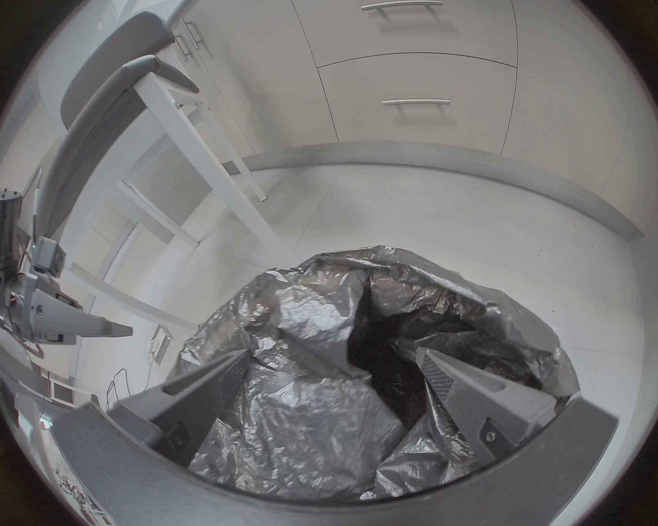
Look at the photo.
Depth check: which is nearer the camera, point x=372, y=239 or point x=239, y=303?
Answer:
Should be point x=239, y=303.
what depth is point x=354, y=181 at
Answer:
Estimated at 53.1 cm.
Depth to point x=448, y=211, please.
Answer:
It's roughly 37.9 cm from the lens.
